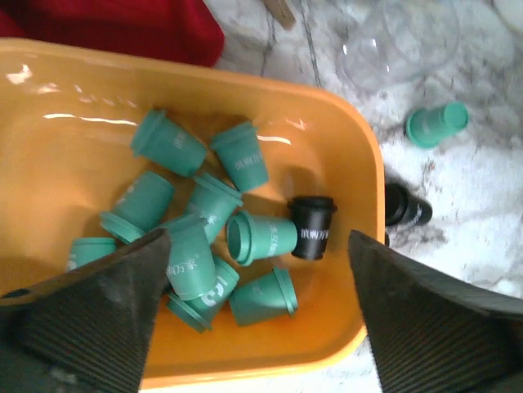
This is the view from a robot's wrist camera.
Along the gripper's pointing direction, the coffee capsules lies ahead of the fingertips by 3.0 cm.
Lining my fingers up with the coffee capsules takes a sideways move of 0.7 cm right.
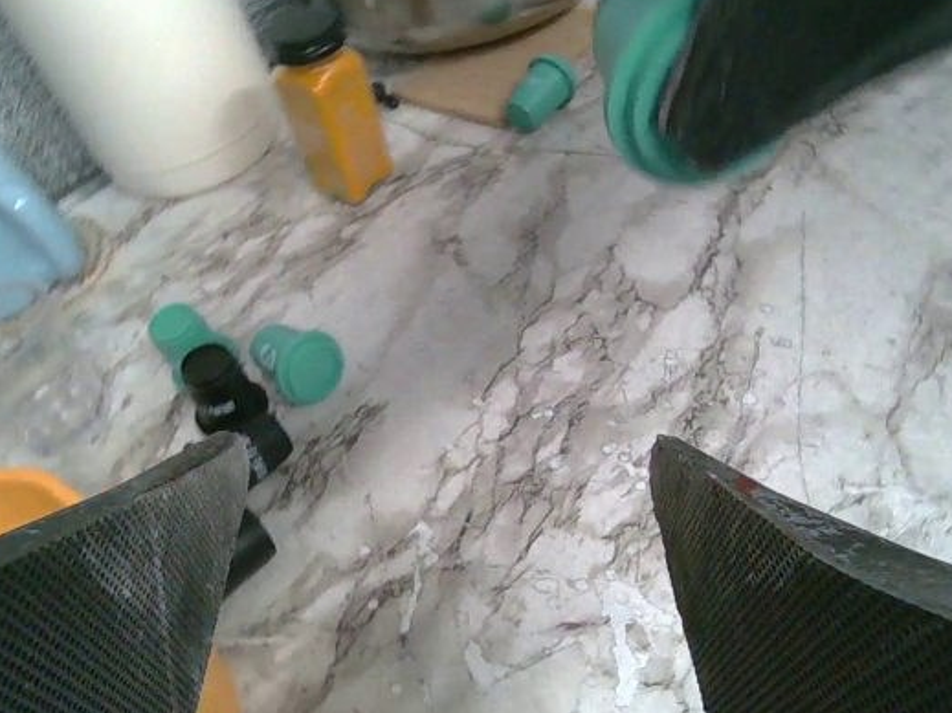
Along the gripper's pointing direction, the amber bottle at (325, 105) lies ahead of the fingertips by 28.3 cm.
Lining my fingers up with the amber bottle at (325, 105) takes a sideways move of 6.4 cm left.
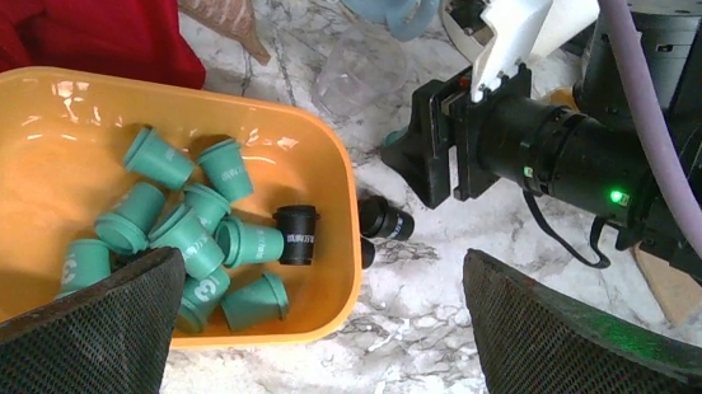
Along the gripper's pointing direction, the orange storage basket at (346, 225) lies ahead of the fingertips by 12.8 cm.
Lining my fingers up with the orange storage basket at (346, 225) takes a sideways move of 2.0 cm right.
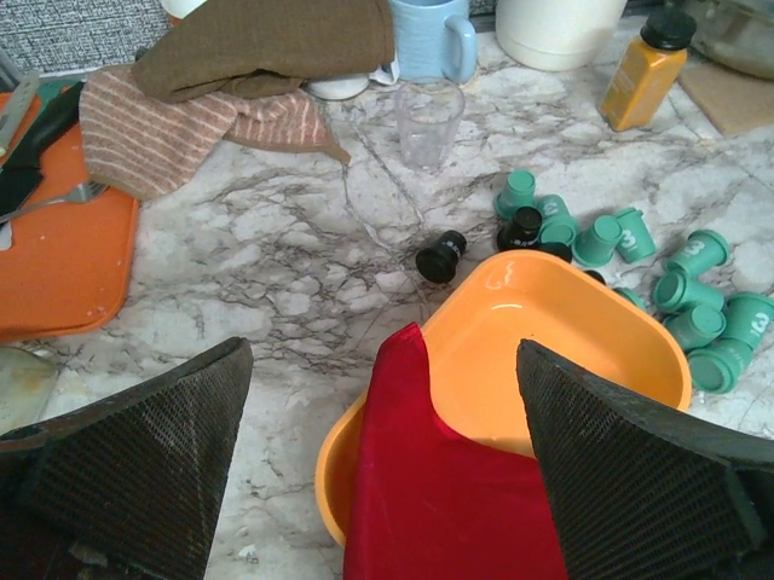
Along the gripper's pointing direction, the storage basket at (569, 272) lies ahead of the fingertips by 15.0 cm.
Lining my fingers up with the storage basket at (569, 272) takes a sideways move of 14.0 cm right.
